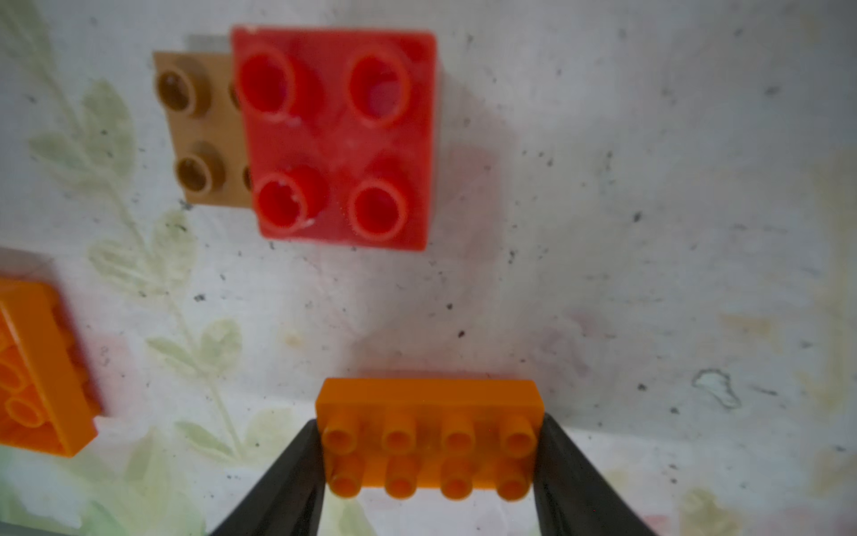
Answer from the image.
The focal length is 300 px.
> Which direction on screen, down or up, brings the red square to the orange oblong lego brick near (447, 436)?
Down
> Does the orange oblong lego brick near (447, 436) span more than 7.4 cm in width? Return a boolean.
False
> If the red square is the reference, is the orange oblong lego brick near (447, 436) farther from the camera or closer?
Farther
